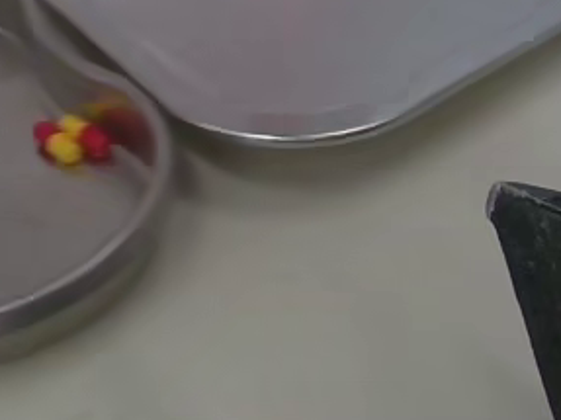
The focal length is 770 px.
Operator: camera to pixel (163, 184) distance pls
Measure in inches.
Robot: 7.2 inches
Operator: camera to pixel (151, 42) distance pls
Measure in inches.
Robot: 10.1 inches
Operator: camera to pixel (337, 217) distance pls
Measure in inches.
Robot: 8.0 inches
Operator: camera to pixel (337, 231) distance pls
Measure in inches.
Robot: 7.9 inches
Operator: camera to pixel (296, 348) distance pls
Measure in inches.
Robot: 7.1 inches
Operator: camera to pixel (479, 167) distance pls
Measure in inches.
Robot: 8.5 inches
